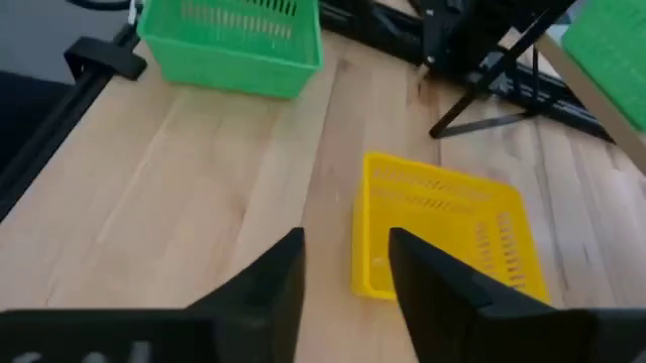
moving the gripper 0.08 metres forward: do the fingertips end up past the yellow basket near (460, 210)?
1) No 2) Yes
=> 1
With the green basket near (604, 39) as the goal, is the required motion of the yellow basket near (460, 210) to the left or to the right in the image?
1) right 2) left
=> 1
Tell me whether the yellow basket near (460, 210) needs to go down or up in the image to reach the green basket near (604, 39).
1) down 2) up
=> 2
would the gripper's fingertips end up short of the green basket near (604, 39) after going 0.3 metres forward?
1) Yes 2) No
=> 2
